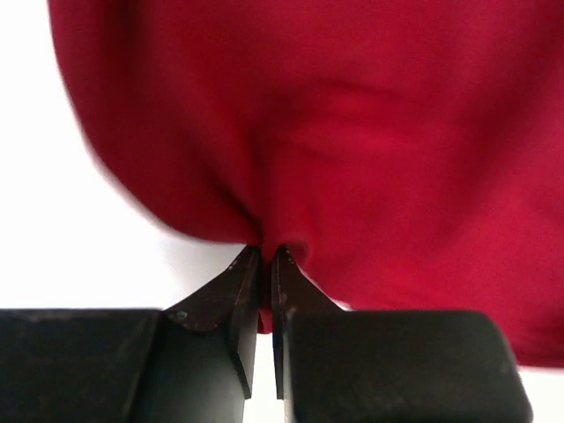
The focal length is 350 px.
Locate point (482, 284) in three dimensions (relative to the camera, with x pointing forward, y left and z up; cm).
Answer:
(17.2, -10.1, -3.4)

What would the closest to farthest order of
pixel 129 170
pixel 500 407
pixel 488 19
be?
1. pixel 500 407
2. pixel 488 19
3. pixel 129 170

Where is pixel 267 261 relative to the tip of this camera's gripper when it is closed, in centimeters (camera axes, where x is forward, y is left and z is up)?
(-1.1, 0.0, -0.1)

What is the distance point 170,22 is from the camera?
0.356ft

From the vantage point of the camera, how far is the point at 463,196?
0.484ft

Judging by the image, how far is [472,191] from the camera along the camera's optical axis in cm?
14.6

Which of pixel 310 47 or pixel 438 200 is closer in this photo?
pixel 310 47

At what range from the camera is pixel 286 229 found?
14.5 centimetres

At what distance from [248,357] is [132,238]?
0.090m

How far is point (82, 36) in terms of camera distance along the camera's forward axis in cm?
11.1

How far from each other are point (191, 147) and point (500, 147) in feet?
0.399

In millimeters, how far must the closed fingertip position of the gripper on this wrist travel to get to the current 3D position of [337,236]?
32

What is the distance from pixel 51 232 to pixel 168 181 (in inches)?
2.65

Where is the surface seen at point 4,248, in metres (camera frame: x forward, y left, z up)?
(0.166, 0.135, -0.016)

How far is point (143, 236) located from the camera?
159mm

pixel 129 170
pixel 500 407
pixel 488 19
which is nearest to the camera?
pixel 500 407

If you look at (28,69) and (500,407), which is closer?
(500,407)

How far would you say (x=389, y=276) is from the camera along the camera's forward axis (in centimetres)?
16.8

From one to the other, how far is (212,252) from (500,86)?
0.439ft

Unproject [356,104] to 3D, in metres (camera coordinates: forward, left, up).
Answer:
(0.128, -0.027, 0.042)

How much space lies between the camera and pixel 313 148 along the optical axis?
0.136m

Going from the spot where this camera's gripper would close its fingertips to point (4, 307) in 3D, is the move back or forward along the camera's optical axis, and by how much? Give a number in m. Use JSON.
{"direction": "forward", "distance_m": 0.038}

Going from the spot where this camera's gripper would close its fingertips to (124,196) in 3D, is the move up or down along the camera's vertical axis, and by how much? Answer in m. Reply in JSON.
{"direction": "up", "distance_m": 0.025}

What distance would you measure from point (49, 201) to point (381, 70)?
0.484 feet

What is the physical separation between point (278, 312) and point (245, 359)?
2.0cm

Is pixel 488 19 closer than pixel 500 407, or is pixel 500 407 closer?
pixel 500 407

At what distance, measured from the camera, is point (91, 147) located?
0.446ft
